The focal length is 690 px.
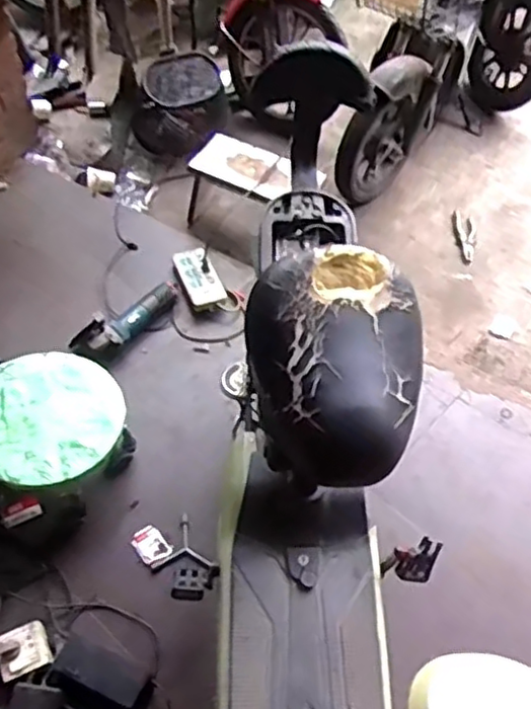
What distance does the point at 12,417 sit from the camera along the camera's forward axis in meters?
1.352

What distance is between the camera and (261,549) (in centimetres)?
106.2

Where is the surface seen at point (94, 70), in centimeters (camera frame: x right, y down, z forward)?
(-48.0, -79.3, 205.4)

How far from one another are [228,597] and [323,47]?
0.833 metres

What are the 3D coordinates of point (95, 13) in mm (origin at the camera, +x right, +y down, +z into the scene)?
(-438, -877, 1906)

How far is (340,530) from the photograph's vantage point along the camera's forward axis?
3.516ft

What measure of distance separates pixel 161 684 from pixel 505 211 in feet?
5.307

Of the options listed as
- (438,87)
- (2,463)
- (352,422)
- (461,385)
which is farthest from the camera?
(438,87)

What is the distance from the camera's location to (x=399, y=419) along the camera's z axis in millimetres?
756

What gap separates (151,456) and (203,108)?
107.4cm

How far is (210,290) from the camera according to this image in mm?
1746

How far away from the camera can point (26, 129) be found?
77.15 inches

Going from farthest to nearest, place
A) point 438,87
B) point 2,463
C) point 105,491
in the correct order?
point 438,87
point 105,491
point 2,463

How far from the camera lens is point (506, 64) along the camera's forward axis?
225.9 centimetres

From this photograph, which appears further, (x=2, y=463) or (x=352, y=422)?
(x=2, y=463)

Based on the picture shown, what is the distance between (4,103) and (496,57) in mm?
1481

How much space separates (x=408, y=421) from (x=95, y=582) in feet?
2.762

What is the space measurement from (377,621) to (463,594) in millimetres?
432

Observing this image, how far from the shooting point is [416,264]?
6.362 feet

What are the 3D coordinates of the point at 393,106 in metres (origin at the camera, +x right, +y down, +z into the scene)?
(0.331, -0.630, 1.841)

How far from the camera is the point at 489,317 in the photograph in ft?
5.978

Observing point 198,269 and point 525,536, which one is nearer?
point 525,536

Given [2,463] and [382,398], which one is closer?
[382,398]
